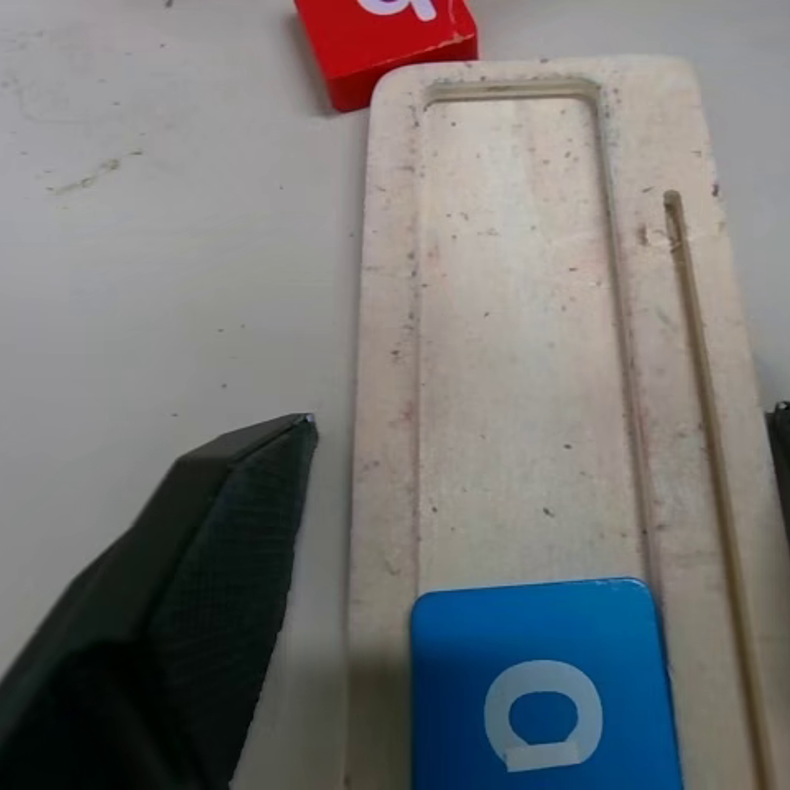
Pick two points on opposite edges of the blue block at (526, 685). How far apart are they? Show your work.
Physical size ≈ 3.1 cm
Edges: (414, 687), (667, 684)
Size in the image = √((667 - 414)² + (687 - 684)²) = 253 px
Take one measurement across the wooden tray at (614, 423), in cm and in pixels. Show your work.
Physical size ≈ 5.9 cm
Edges: (356, 423), (762, 423)
Size in the image = 762 - 356 = 406 px
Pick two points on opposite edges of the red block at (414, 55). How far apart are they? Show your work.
Physical size ≈ 3.0 cm
Edges: (316, 55), (476, 55)
Size in the image = 476 - 316 = 160 px
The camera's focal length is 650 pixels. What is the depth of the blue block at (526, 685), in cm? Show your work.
Distance = focal length × physical size / size in the image = 650 × 3.1 / 253 = 8.0 cm
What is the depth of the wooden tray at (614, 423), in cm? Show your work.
Distance = focal length × physical size / size in the image = 650 × 5.9 / 406 = 9.4 cm
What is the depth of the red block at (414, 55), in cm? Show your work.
Distance = focal length × physical size / size in the image = 650 × 3.0 / 160 = 12.2 cm
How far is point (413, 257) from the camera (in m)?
0.104
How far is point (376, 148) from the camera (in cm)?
11.3
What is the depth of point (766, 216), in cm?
11.2
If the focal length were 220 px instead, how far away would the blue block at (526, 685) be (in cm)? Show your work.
Distance = focal length × physical size / size in the image = 220 × 3.1 / 253 = 2.7 cm
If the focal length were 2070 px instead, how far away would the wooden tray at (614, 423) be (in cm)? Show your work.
Distance = focal length × physical size / size in the image = 2070 × 5.9 / 406 = 30.1 cm
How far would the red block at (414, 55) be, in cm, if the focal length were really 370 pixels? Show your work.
Distance = focal length × physical size / size in the image = 370 × 3.0 / 160 = 6.9 cm
